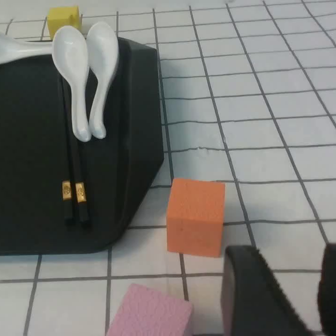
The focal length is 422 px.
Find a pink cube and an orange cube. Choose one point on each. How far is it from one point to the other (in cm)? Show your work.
Pink cube: at (149, 313), depth ≈ 22.7 cm
Orange cube: at (195, 216), depth ≈ 26.4 cm
Offset in the image plane ≈ 5.8 cm
Depth offset = 26.4 - 22.7 = 3.7 cm
Total distance = sqrt(offset in the image plane^2 + depth offset^2) = sqrt(5.8^2 + 3.7^2) = 6.9 cm
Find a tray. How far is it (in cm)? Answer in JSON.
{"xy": [16, 154], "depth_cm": 38.2}
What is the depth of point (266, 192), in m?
0.323
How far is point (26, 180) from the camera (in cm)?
35.5
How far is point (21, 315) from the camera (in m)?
0.267
